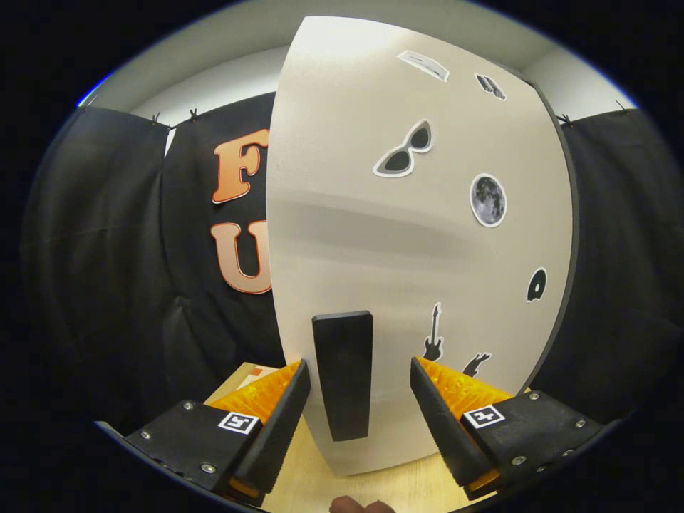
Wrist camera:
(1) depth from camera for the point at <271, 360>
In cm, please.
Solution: 81.7
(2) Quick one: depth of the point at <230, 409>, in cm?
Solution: 7.5
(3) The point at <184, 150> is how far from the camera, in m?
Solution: 0.772
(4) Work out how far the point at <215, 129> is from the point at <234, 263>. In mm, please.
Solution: 685
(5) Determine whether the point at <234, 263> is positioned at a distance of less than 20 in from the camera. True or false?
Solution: false
